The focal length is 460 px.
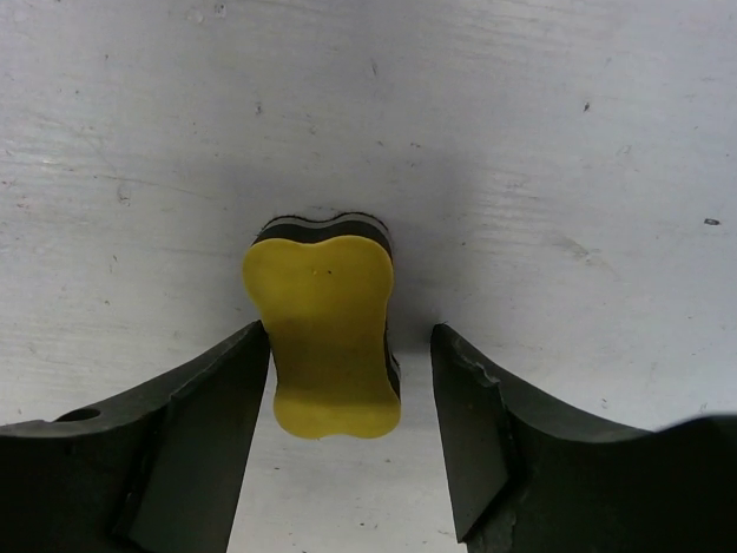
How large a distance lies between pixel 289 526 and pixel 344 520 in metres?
0.026

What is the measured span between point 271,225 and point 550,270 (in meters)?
0.084

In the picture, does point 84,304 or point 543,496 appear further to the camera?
point 84,304

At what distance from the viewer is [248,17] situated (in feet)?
0.360

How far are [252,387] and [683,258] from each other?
0.435 feet

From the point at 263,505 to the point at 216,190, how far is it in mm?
140

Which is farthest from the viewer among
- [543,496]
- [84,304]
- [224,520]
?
[84,304]

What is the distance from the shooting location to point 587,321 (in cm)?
14.8

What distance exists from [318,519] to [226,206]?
0.476ft

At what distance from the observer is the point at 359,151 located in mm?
124

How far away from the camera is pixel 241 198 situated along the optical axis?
0.432 ft

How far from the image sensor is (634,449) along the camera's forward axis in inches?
1.67

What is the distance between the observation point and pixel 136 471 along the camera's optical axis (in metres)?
0.065

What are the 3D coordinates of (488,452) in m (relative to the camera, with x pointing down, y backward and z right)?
(0.031, -0.080, 0.021)

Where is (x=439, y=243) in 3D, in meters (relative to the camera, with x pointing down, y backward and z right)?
(-0.010, -0.137, 0.021)

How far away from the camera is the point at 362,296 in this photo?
124 mm

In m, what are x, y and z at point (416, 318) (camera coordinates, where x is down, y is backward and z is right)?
(0.014, -0.149, 0.016)

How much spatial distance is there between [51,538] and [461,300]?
116 millimetres

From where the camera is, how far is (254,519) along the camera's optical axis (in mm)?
202

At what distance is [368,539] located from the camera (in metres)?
0.206

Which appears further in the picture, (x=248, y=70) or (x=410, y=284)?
(x=410, y=284)

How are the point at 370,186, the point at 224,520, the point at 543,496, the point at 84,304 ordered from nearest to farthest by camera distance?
the point at 543,496 → the point at 224,520 → the point at 370,186 → the point at 84,304

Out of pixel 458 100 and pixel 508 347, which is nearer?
pixel 458 100
